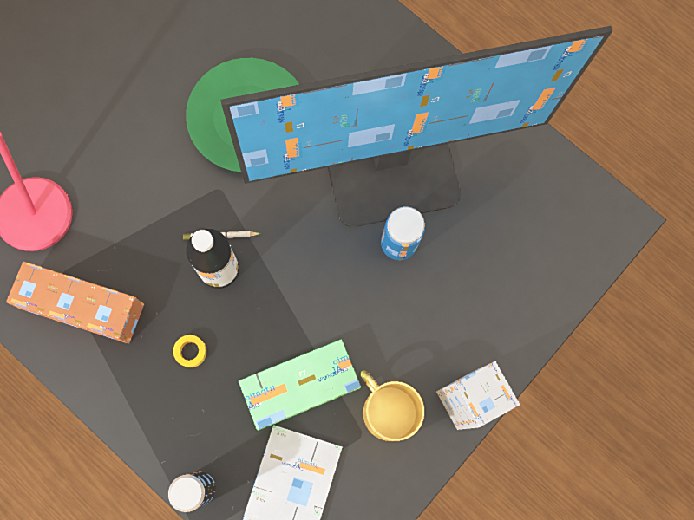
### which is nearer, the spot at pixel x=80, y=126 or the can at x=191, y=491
That would be the can at x=191, y=491.

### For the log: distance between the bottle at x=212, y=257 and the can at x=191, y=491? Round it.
Around 0.3 m, point to point.

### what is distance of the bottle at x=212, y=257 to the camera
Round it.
Somewhere near 1.2 m.

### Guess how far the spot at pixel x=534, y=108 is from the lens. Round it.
Depth: 1.3 m.

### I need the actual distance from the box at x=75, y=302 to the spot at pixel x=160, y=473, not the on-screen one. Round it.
Estimated: 0.3 m.

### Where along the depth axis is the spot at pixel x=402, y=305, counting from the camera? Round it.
I'd estimate 1.4 m.

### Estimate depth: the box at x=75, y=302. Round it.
1.3 m.

